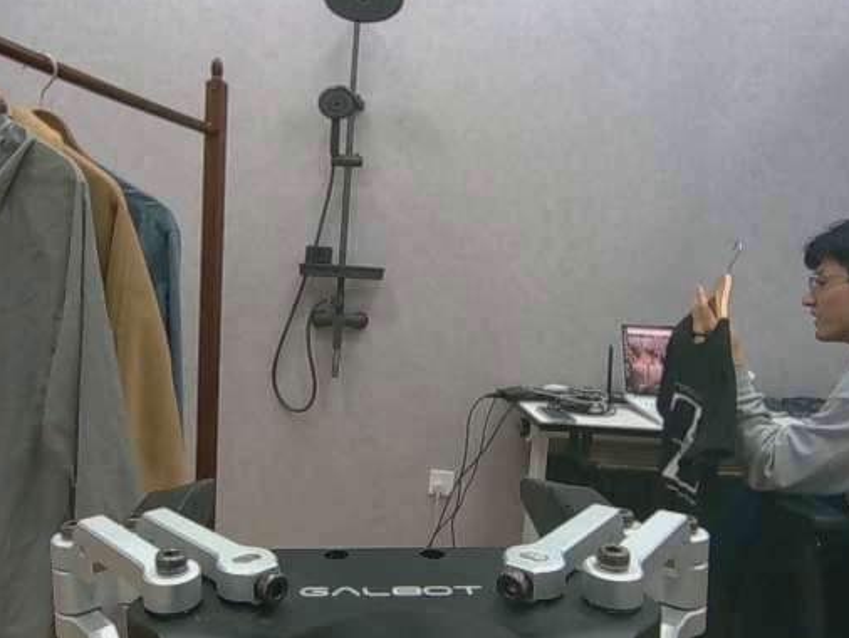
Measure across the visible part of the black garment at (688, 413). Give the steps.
Real size ≈ 15.5 cm
Edge pixels: (661, 413), (734, 413)
Size in pixels = 734 − 661 = 73 px
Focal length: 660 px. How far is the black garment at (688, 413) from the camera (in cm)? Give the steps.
Distance from the camera = focal length × real size ÷ size in pixels = 660 × 15.5 ÷ 73 = 140.1 cm
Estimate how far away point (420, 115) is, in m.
2.24
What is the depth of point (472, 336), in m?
2.31
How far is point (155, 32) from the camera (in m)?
2.24
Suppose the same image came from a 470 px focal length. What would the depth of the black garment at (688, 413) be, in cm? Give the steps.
Distance from the camera = focal length × real size ÷ size in pixels = 470 × 15.5 ÷ 73 = 99.8 cm
